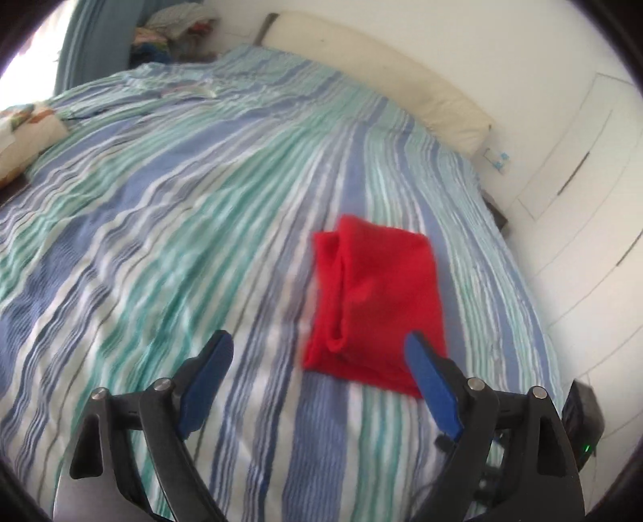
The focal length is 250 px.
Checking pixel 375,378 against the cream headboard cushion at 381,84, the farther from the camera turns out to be the cream headboard cushion at 381,84.
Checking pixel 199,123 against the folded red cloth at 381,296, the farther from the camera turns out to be pixel 199,123.
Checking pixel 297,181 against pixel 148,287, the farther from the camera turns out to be pixel 297,181.
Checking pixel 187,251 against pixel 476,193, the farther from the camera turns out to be pixel 476,193.
